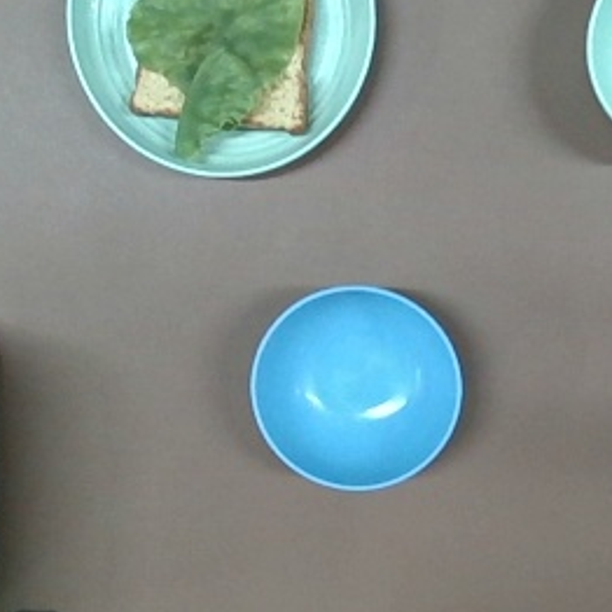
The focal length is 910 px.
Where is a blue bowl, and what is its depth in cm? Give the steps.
Location: (356, 386)
Opposite edges: (251, 388), (463, 388)
Span in pixels = 463 − 251 = 212 px
Actual span ≈ 13.9 cm
Depth = focal length × actual span / span in pixels = 910 × 13.9 / 212 = 59.7 cm
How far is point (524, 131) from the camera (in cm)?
60.7
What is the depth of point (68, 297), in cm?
63.6
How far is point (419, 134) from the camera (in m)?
0.61
